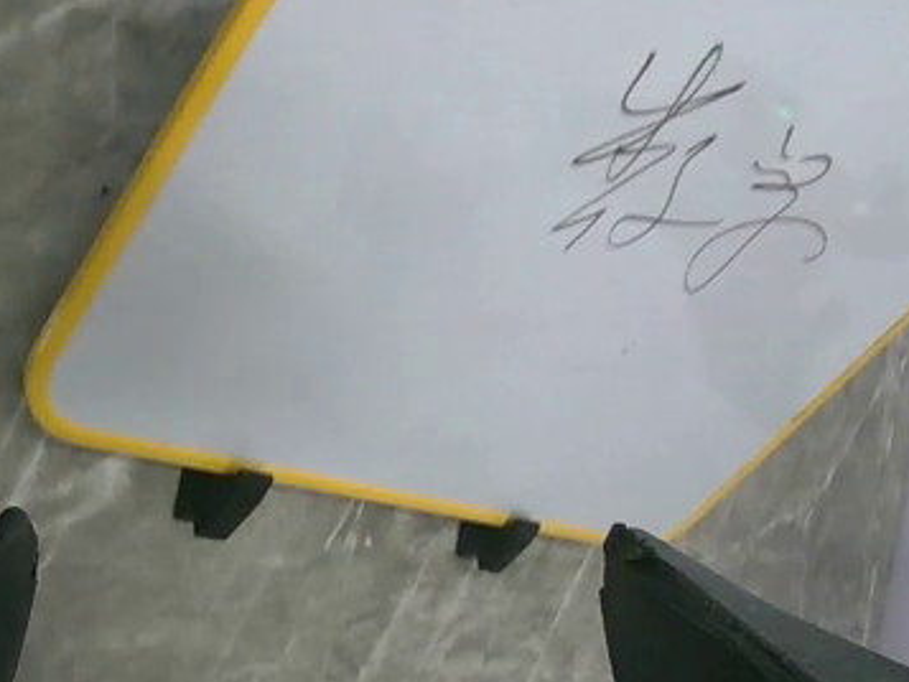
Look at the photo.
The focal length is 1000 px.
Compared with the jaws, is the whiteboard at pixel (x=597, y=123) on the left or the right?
right
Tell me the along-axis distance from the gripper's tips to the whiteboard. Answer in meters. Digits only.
0.169
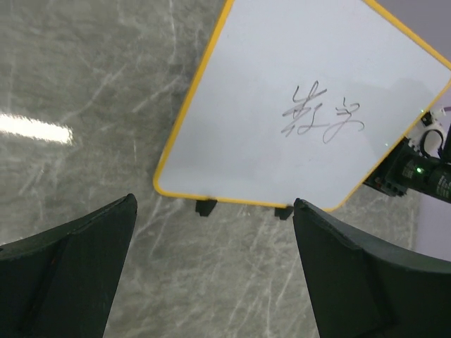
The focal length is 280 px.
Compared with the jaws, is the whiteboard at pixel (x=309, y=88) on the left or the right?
right
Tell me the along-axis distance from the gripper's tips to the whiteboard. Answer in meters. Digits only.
0.185
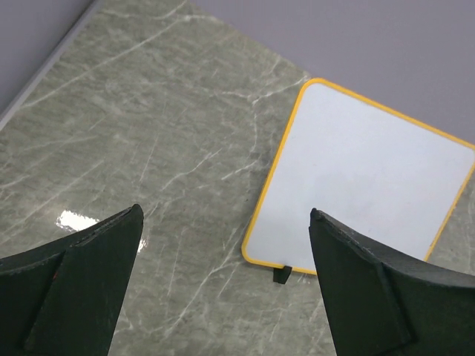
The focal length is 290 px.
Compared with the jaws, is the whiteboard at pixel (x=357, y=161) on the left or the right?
right
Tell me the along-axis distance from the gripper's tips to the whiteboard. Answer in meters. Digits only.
0.216
